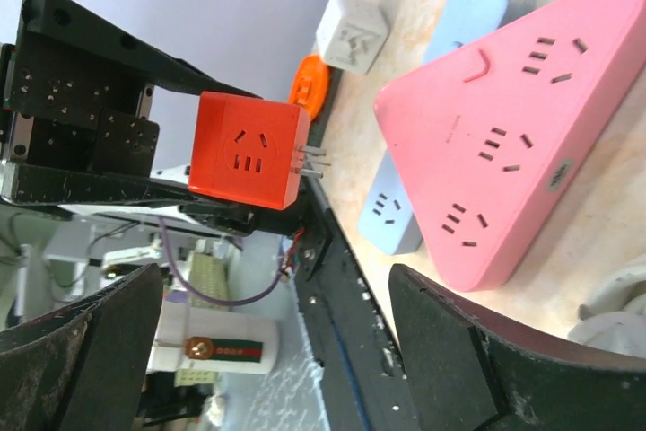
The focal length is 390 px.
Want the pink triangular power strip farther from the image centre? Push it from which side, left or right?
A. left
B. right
A.
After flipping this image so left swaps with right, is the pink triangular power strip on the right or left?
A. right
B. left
B.
